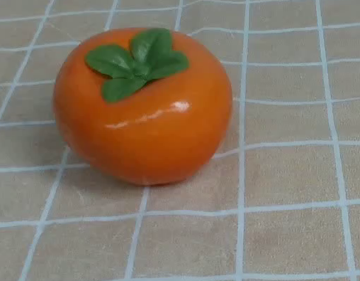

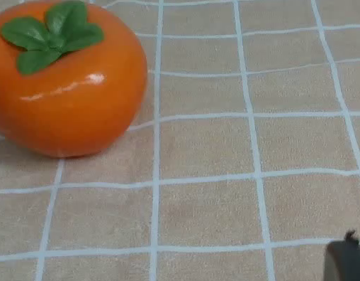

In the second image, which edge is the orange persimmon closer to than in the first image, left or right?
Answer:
left
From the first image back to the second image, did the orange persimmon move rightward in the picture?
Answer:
no
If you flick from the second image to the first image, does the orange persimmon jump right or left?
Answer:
right
